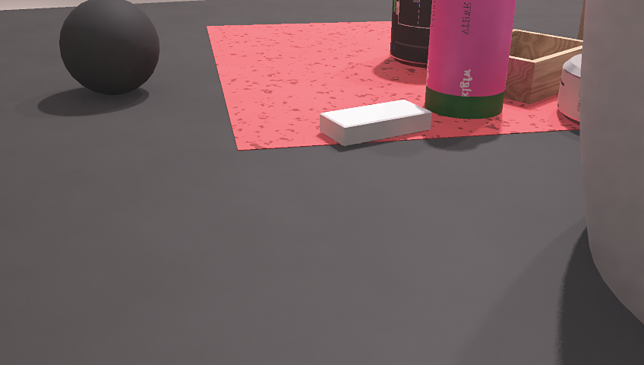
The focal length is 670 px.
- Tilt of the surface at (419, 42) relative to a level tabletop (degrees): 90
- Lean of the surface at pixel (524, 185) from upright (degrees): 90
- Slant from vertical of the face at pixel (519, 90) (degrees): 0
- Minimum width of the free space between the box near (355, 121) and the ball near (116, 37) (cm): 13.5
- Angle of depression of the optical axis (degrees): 24
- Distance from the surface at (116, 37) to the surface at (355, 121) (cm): 17.1
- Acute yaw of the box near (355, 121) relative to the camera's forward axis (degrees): 60
